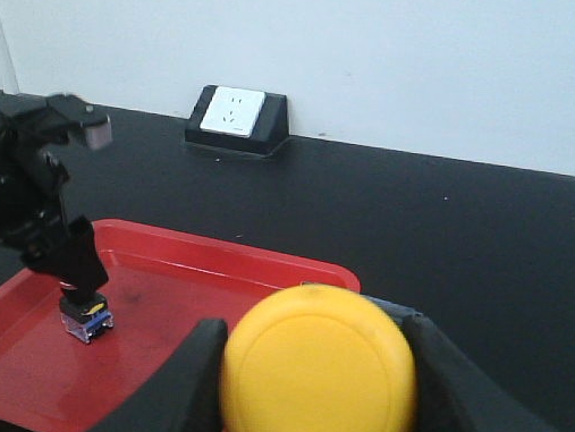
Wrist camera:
Between point x=281, y=150 and point x=504, y=23, which is at greater depth? Tell me briefly. Of point x=281, y=150 and point x=504, y=23, the one with the larger depth is point x=281, y=150.
Between point x=163, y=322 and point x=119, y=8, which is at greater depth? Tell me briefly. Of point x=163, y=322 and point x=119, y=8, the one with the larger depth is point x=119, y=8.
Between point x=132, y=13 and point x=162, y=397, which is at greater depth? Tell me briefly. Of point x=132, y=13 and point x=162, y=397, the one with the larger depth is point x=132, y=13.
depth from camera for point x=434, y=405
Answer in cm. Tell me briefly. The camera is separated from point x=434, y=405 by 9.3 cm.
I need the actual distance from point x=504, y=23 to point x=163, y=322, not the on-screen one. Answer in cm. Tell me briefly. Point x=504, y=23 and point x=163, y=322 sit about 57.0 cm from each other.
